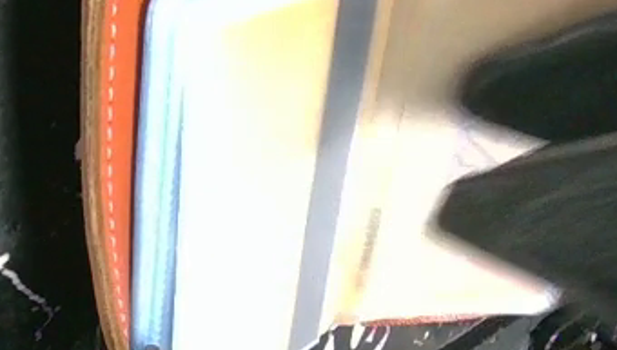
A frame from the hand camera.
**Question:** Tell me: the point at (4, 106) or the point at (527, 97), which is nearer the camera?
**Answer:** point at (4, 106)

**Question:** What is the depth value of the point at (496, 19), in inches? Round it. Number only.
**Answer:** 7

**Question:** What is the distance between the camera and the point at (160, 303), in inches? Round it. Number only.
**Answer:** 5

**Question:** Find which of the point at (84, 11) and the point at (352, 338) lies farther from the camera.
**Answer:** point at (352, 338)

